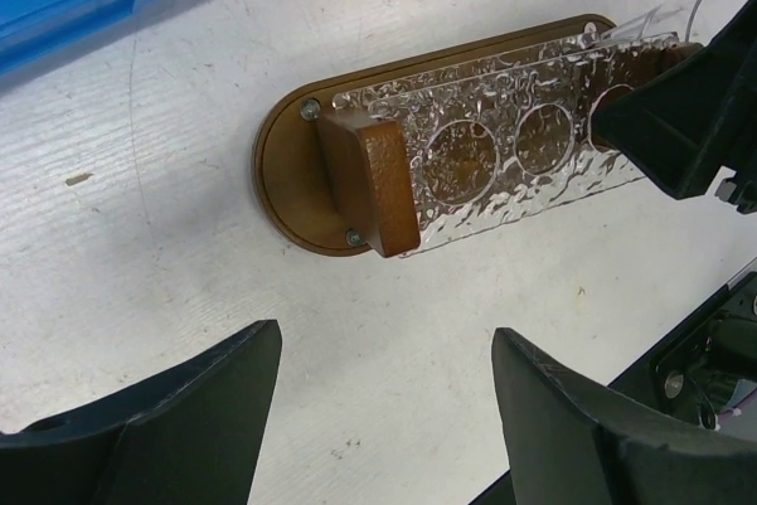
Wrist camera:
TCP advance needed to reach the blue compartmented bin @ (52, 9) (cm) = 12.0
